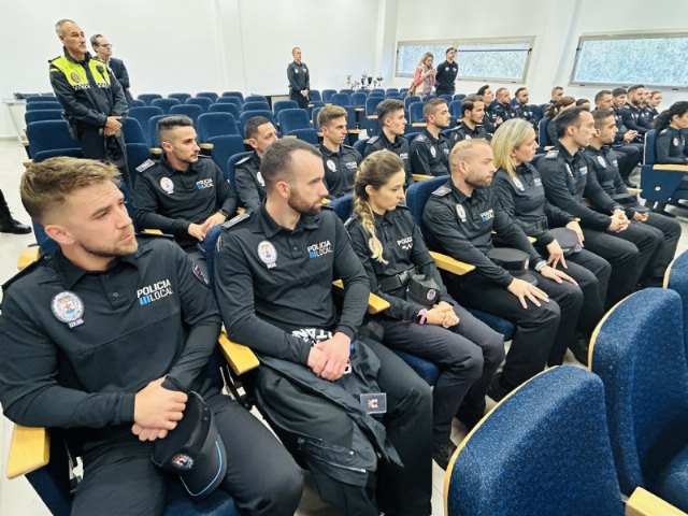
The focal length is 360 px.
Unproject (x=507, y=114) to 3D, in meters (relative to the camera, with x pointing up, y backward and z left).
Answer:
(2.33, -5.89, -2.66)

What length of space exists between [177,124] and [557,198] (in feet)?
8.03

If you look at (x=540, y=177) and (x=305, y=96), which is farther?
(x=305, y=96)

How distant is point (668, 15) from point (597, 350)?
876 centimetres

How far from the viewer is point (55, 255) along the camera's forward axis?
39.2 inches

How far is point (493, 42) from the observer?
29.0 feet

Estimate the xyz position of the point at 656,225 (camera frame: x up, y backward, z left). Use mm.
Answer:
(232, -2568, -2210)

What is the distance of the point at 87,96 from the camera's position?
9.65ft

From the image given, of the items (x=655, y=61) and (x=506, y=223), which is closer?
(x=506, y=223)

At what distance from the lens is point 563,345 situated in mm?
1882

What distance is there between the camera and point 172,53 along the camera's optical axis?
7.84 meters

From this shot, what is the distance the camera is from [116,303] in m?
1.00

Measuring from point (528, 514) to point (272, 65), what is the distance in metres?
10.2

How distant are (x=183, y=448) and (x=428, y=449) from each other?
786 millimetres

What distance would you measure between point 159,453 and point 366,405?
578 millimetres

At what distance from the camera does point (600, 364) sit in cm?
75

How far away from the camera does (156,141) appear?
4.17m

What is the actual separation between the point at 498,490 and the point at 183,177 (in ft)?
7.25

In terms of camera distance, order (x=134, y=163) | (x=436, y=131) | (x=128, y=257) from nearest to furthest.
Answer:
1. (x=128, y=257)
2. (x=134, y=163)
3. (x=436, y=131)

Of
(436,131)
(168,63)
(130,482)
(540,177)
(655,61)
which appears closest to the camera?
(130,482)

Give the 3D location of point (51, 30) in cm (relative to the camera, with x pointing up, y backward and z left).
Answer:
(419, -669, 540)

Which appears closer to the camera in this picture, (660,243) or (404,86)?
(660,243)

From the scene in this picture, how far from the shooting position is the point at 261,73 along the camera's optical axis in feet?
29.4
